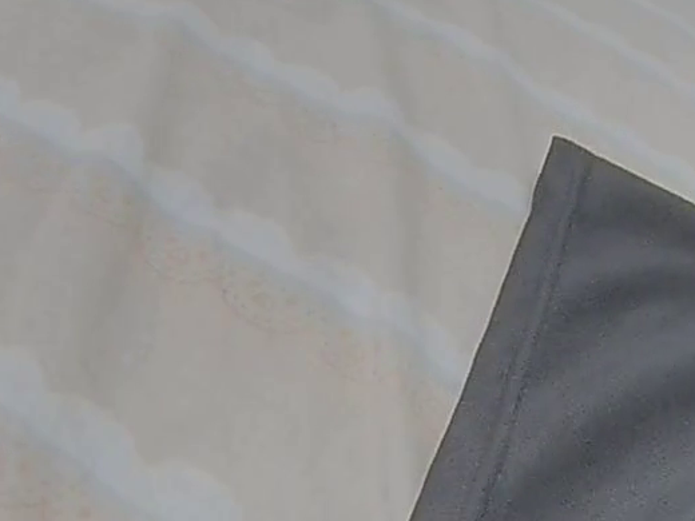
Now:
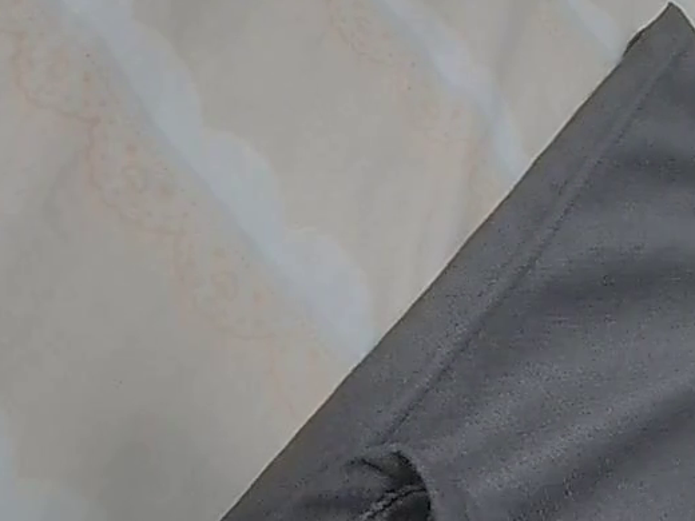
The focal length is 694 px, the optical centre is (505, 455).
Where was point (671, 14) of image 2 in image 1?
[558, 147]
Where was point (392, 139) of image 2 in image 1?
[324, 402]
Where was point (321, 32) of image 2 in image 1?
[224, 327]
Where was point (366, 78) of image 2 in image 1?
[281, 352]
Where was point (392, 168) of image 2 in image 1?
[332, 431]
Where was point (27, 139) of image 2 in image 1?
out of view
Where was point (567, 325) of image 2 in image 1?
[559, 510]
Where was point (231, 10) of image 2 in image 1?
[135, 342]
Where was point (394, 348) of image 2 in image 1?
out of view
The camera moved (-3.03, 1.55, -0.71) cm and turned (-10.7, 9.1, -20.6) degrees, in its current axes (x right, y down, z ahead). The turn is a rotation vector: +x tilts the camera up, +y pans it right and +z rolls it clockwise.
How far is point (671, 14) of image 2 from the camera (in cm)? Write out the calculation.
Same point in image 1: (558, 147)
Lens distortion: too large to triangulate
Depth by eye ≈ 24.2 cm
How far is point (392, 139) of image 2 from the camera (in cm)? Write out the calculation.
Same point in image 1: (324, 402)
Lens distortion: too large to triangulate
Depth by eye ≈ 16.5 cm
